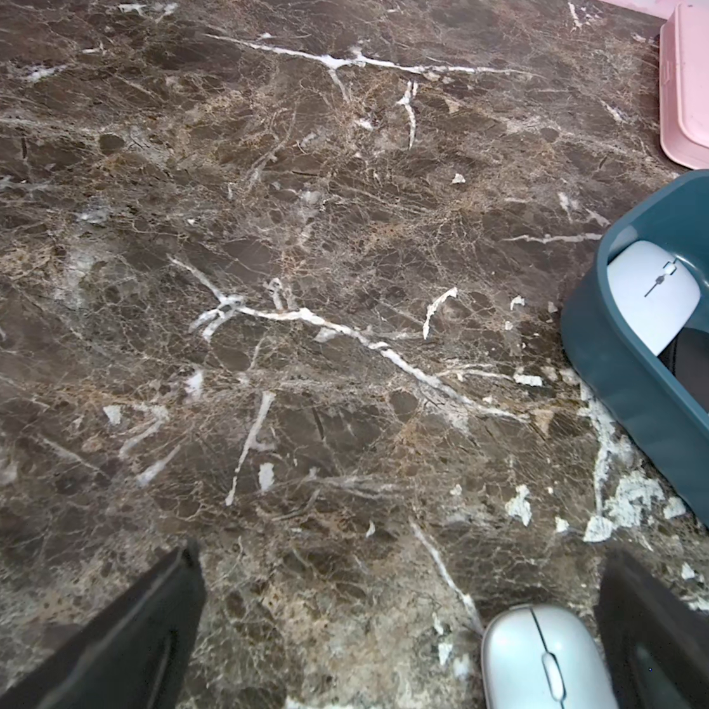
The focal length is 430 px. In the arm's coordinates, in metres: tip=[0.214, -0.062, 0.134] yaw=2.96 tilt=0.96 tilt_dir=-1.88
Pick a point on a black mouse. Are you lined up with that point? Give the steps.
Black mouse: pixel (704, 364)
Spot straight below the gripper: (351, 569)
Offset right in the image ≈ 0.203 m
Offset up in the image ≈ 0.099 m
Image right, in the arm's axes = (cos(yaw), sin(yaw)) = (cos(2.96), sin(2.96)) = (-0.984, 0.181)
Image up, in the arm's axes = (-sin(yaw), cos(yaw)) = (-0.181, -0.984)
Move = offset right × image right + offset up × image up = 0.203 × (-0.984, 0.181) + 0.099 × (-0.181, -0.984) = (-0.218, -0.061) m
New position = tip + move = (0.214, -0.062) + (-0.218, -0.061) = (-0.004, -0.123) m
Length of the move = √((-0.218)² + (-0.061)²) = 0.226 m
Lined up (within 0.02 m)? 0.226 ≥ 0.02, so no
